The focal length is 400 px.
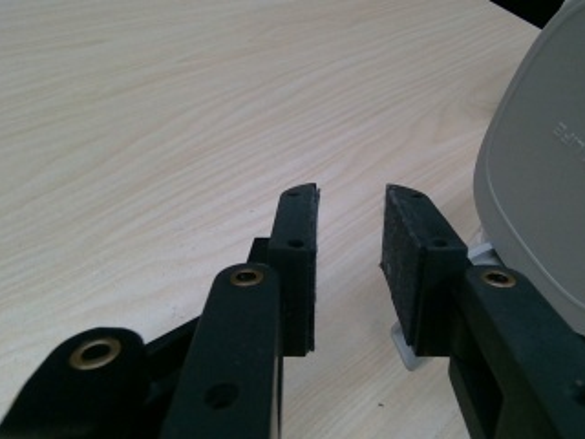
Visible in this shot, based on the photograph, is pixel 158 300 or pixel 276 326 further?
pixel 158 300

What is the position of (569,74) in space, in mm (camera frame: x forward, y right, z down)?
(96, 72, -38)

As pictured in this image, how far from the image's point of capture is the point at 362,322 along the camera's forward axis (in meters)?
0.213

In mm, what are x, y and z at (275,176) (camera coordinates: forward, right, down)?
(273, -11, -29)

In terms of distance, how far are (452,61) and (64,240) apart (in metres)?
0.376

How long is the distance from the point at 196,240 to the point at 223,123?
10.5cm

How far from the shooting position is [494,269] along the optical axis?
74 mm

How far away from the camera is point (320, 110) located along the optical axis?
1.053 ft

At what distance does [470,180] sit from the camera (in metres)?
0.290

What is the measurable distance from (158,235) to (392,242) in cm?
16.9

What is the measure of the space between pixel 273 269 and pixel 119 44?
13.41 inches

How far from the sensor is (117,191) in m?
0.252

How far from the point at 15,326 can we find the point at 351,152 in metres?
0.224

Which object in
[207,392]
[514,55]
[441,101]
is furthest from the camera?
[514,55]

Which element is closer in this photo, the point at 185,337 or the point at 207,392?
the point at 207,392

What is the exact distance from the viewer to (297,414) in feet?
0.603

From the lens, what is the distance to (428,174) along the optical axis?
0.948 ft

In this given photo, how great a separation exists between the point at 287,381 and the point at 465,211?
16.9 centimetres

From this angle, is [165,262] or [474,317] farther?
[165,262]

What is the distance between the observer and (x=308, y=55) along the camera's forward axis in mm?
369

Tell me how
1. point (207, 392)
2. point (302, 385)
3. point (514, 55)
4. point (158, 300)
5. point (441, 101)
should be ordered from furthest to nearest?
point (514, 55)
point (441, 101)
point (158, 300)
point (302, 385)
point (207, 392)

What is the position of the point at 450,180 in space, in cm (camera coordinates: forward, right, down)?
(28.7, 11.8, -2.9)

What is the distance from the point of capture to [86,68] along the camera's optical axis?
0.322 metres
